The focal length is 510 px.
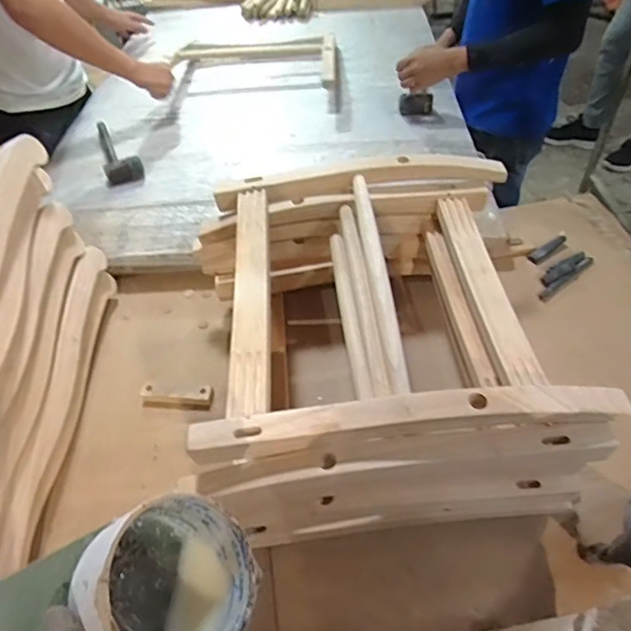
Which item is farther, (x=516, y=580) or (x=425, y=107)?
(x=425, y=107)

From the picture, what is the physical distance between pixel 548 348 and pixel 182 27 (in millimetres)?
1765

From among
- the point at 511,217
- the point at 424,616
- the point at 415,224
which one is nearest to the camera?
the point at 424,616

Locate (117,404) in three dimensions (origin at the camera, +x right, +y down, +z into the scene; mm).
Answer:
(-319, 144, 823)

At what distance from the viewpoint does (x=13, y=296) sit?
684 mm

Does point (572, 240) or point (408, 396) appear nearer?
point (408, 396)

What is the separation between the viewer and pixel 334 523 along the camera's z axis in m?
0.602

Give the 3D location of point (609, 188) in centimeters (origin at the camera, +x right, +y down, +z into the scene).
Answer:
(140.6, -60.8, 244.3)

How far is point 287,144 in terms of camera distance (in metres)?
1.234

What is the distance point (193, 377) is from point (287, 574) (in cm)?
37.0

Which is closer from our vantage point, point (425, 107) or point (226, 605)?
point (226, 605)

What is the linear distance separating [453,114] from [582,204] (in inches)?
14.97

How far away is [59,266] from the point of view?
0.836 m

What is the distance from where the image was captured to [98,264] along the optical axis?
0.950m

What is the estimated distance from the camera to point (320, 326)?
2.965 feet

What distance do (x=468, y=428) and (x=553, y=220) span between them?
0.702 m

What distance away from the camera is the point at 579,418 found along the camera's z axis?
527mm

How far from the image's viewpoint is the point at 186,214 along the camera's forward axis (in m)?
1.053

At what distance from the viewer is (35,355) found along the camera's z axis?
28.54 inches

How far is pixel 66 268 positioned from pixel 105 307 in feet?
0.433

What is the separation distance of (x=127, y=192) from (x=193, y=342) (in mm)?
427

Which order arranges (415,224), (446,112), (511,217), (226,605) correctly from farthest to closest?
(446,112) > (511,217) > (415,224) > (226,605)

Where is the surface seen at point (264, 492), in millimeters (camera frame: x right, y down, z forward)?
(-53, 181, 524)
